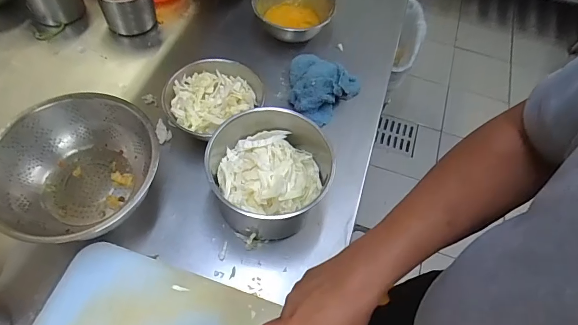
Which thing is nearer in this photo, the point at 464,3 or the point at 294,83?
the point at 294,83

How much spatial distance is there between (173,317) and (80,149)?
0.31m

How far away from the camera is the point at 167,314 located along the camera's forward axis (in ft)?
1.55

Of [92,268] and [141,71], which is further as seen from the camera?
[141,71]

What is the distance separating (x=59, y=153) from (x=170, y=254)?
243mm

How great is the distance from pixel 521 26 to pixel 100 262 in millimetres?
2321

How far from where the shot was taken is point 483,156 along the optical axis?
1.266ft

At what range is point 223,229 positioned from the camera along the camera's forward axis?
563 mm

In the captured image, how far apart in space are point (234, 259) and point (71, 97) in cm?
35.2

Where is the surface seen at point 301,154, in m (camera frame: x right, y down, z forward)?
(0.018, -0.012, 0.576)

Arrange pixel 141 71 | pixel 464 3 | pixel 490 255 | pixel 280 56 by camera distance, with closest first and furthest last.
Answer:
pixel 490 255
pixel 141 71
pixel 280 56
pixel 464 3

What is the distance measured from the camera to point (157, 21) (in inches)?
32.13

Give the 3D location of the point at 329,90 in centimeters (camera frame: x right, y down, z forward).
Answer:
(7.2, -13.1, 67.8)

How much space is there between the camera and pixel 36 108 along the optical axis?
528 mm

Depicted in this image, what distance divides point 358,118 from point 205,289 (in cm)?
42.0

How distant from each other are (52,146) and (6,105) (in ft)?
0.71

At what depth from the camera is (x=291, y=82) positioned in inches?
28.87

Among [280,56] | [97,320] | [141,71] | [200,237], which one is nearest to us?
[97,320]

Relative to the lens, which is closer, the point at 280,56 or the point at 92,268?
the point at 92,268

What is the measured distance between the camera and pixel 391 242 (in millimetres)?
365

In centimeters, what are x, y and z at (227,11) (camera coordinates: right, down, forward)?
(-14.5, -35.0, 85.2)

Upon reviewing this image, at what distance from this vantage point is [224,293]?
1.607ft

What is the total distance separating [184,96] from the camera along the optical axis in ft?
2.04
